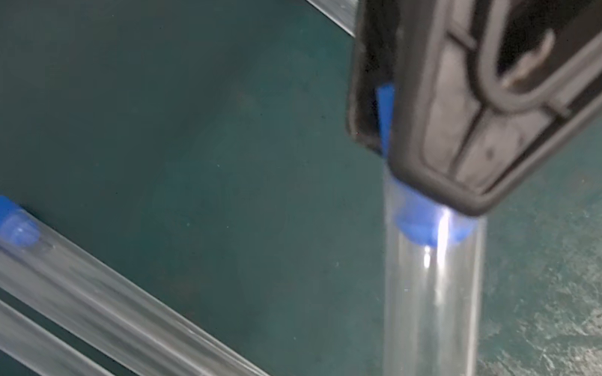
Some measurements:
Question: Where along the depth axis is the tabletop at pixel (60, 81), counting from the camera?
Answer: 27 centimeters

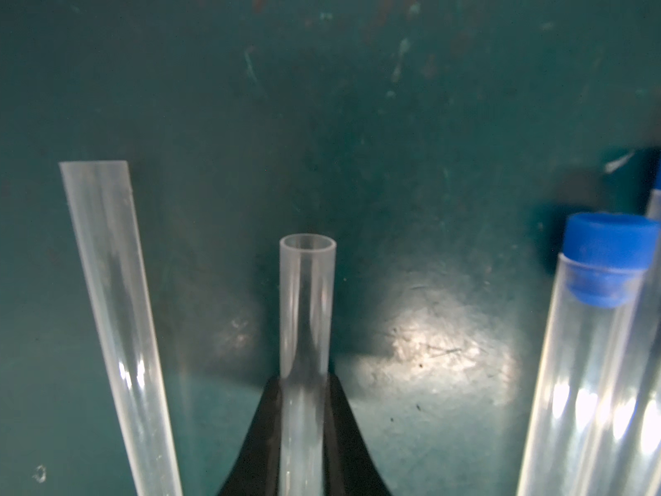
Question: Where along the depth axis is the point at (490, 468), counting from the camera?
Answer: 10 centimeters

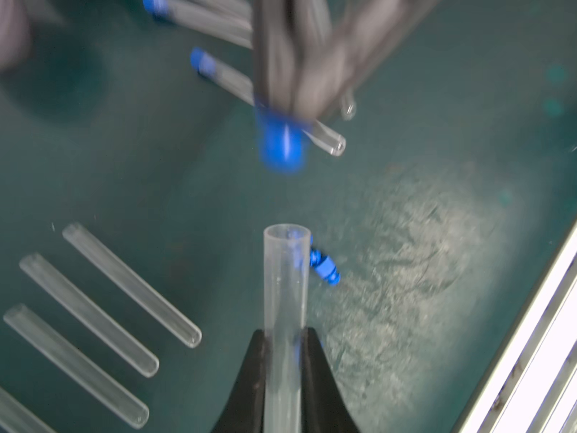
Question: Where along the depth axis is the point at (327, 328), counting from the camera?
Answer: 20 centimeters

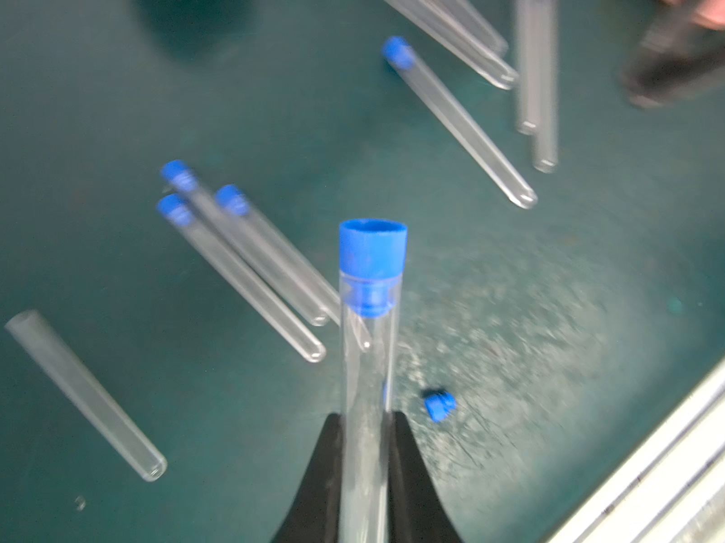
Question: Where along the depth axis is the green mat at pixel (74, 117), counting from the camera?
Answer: 23 centimeters

